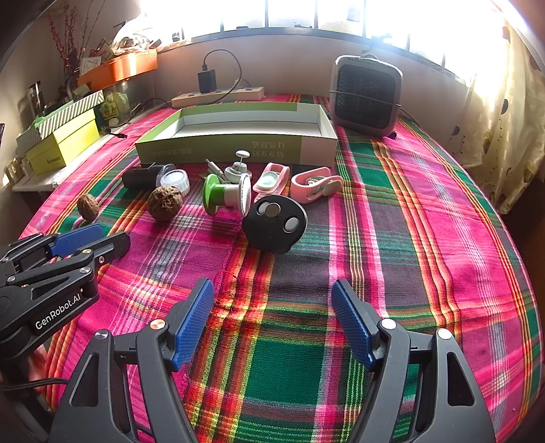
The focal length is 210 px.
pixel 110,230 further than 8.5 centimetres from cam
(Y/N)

Y

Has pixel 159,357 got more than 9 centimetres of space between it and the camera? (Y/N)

N

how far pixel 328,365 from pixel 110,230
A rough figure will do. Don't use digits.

Twenty-one centimetres

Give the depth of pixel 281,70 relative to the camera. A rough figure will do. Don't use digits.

Forty-eight centimetres

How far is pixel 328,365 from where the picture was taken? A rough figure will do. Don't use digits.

Nine centimetres

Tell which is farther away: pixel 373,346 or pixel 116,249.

Pixel 116,249

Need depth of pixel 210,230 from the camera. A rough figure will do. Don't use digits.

Sixteen centimetres

